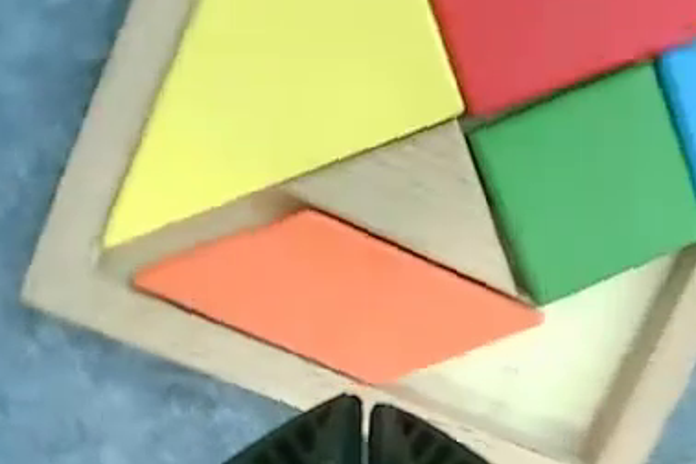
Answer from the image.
**Question:** If the yellow triangle at 297,26 started tipping sideways toward the green square at 591,174, which side of the yellow triangle at 297,26, right or left as the camera sees it, would need a brace?
**Answer:** right

**Question:** Suppose the square wooden tray at 122,63 gets flicked horizontally so it leaves the picture as soon as possible. Does it go left or right?
**Answer:** left

**Question:** To bring the small plain-wood triangle at 426,201 horizontally closer to the yellow triangle at 297,26, is moving it leftward in the image the wrong way?
**Answer:** no

